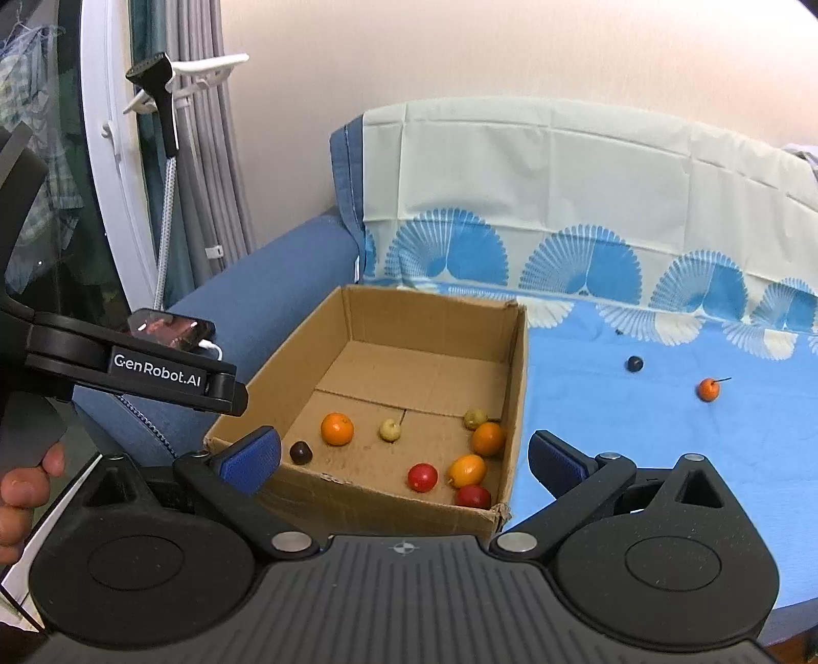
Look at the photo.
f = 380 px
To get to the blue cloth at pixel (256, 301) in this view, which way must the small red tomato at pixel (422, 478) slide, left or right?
left
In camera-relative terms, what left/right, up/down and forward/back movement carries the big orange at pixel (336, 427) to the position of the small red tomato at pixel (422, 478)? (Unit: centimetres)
9.6 right, 3.9 down, 5.9 back
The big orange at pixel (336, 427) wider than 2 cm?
yes
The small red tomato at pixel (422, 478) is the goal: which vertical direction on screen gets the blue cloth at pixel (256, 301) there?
down
